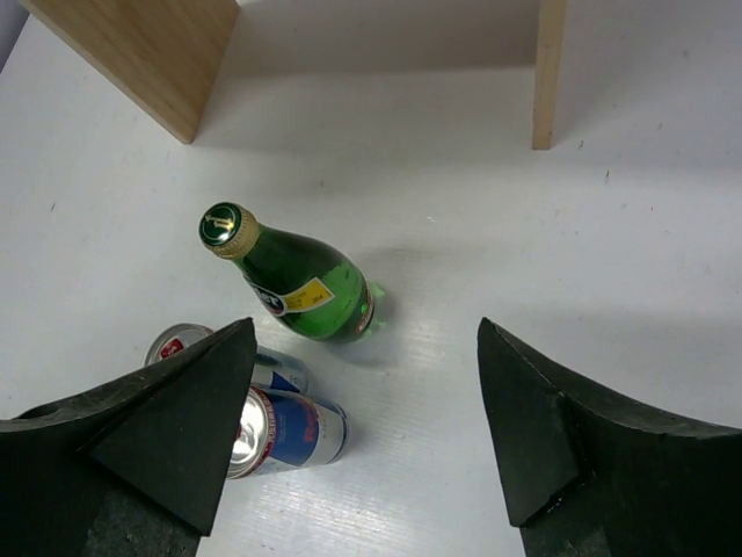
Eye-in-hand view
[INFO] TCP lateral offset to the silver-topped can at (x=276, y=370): Left 7.2 centimetres
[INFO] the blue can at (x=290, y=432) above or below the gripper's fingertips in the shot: Below
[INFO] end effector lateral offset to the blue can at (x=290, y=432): Left 4.9 centimetres
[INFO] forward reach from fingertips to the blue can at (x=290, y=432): 2.0 centimetres
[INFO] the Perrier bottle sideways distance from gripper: Left 4.3 centimetres
